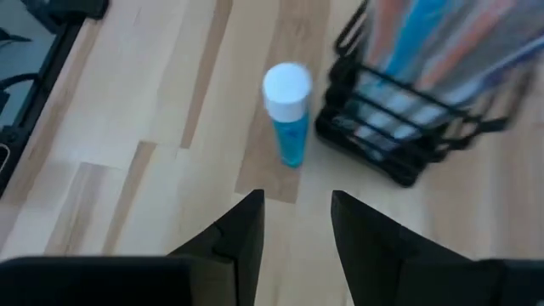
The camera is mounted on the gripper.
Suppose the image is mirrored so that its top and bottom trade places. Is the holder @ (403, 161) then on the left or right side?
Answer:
right
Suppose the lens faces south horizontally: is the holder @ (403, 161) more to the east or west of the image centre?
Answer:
west
